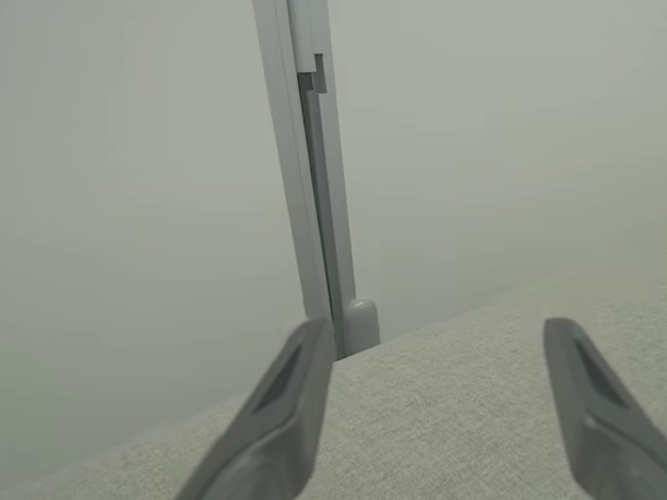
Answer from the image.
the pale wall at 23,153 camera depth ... 43.5 centimeters
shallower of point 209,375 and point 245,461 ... Point 245,461
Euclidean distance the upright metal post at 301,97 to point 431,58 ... 14.9 centimeters
